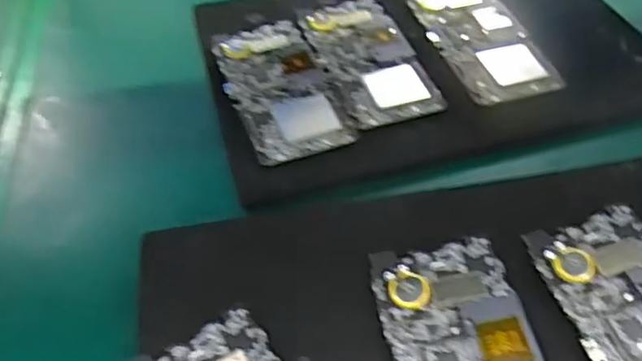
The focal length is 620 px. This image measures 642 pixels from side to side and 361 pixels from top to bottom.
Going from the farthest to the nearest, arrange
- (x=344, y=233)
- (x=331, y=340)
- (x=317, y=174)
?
(x=317, y=174) > (x=344, y=233) > (x=331, y=340)

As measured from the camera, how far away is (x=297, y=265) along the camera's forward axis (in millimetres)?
362

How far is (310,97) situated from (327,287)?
0.159 meters

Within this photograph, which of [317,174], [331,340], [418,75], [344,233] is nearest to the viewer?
[331,340]

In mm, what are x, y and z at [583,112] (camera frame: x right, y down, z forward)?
(186, -48, 443)

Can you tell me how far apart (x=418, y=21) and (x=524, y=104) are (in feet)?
0.388

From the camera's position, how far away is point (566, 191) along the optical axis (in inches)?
15.39

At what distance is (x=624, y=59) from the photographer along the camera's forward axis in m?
0.476

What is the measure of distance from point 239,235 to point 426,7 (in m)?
0.265

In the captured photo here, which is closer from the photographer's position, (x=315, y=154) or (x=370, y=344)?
(x=370, y=344)

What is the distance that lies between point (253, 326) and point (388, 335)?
0.230 ft

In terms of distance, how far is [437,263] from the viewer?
347mm

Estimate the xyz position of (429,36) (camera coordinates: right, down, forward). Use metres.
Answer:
(0.087, -0.115, 0.500)

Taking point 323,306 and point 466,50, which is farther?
point 466,50

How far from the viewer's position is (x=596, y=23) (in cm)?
50.7

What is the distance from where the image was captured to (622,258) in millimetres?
343

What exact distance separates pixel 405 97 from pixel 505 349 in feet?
0.659

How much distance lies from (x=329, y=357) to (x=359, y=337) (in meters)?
0.021

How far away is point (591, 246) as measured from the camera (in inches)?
13.76

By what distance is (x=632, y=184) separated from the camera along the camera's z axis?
38.6 cm

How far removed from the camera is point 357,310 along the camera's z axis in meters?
0.348

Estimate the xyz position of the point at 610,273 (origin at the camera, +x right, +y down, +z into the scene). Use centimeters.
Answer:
(15.7, 5.1, 33.9)

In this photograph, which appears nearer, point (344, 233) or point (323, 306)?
point (323, 306)
